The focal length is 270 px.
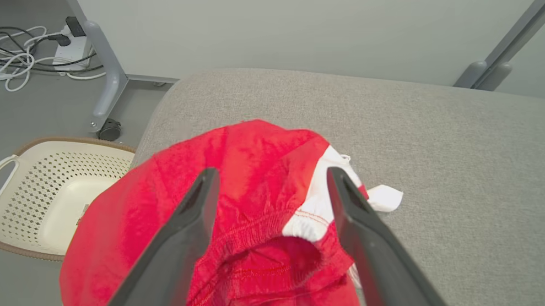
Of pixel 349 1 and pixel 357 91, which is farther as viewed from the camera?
pixel 349 1

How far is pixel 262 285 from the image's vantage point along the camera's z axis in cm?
17.7

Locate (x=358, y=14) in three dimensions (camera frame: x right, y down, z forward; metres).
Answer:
(0.179, -0.289, 0.556)

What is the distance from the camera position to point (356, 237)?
0.244ft

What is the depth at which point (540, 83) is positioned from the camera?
65.6 cm

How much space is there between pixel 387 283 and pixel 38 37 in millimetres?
1253

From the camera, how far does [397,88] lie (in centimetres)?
39.5

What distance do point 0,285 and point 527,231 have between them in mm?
899

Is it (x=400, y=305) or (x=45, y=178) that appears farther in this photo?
(x=45, y=178)

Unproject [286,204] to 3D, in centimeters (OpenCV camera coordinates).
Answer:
(0.9, 3.3, 17.0)

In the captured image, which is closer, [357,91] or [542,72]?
[357,91]

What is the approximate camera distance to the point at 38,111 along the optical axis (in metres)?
0.77

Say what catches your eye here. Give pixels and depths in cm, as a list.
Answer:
- cream perforated basket (37,199): 57.6 cm
- garment (251,165): 20.8 cm
- wheeled frame leg (111,84): 73.2 cm

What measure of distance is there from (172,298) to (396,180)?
27.6 centimetres

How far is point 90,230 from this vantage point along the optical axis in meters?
0.22

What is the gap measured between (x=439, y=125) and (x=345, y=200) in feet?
1.07

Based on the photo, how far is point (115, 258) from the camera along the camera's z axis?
19.3 centimetres

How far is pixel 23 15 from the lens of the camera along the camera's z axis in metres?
1.02
